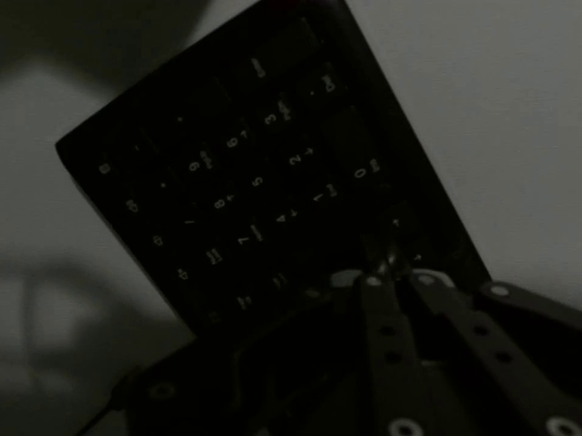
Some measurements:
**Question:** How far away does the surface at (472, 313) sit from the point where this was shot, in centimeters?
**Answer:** It's about 10.4 centimeters away.

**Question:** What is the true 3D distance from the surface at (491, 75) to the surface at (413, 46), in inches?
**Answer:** Around 1.3 inches.

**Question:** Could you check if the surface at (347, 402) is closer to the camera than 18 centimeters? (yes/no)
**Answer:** Yes.

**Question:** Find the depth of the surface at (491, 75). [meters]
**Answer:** Close to 0.179 meters.

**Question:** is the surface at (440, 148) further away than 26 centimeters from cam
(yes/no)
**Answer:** No.

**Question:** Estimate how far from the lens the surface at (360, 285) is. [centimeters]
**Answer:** Roughly 12.1 centimeters.

